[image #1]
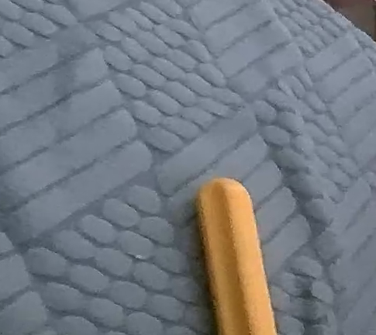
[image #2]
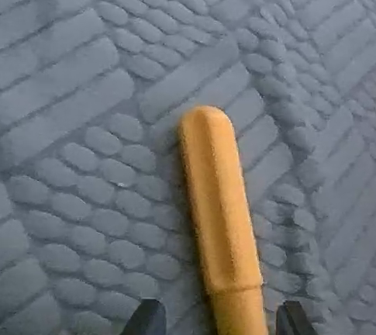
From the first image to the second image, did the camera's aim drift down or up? Down.
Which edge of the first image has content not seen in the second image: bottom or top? Top.
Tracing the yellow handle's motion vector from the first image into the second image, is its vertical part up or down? Up.
